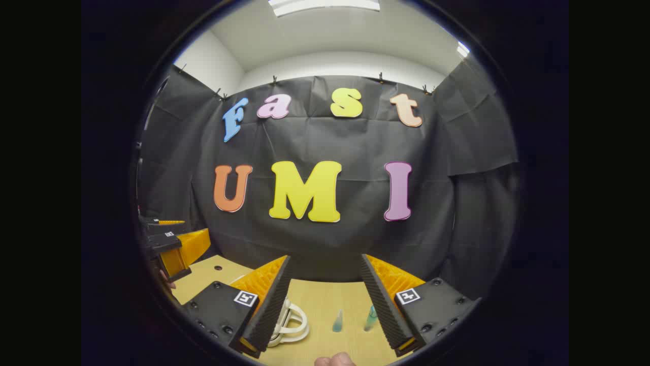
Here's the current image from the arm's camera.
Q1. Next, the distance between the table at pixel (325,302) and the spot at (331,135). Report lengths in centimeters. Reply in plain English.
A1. ~94.4 cm

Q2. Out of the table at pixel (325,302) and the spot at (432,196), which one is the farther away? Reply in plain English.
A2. The spot at (432,196) is deeper.

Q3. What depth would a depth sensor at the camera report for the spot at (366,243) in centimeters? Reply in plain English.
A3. I'd say 80.4 cm.

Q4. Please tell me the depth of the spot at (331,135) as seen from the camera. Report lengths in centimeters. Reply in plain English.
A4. Estimated at 83.8 cm.

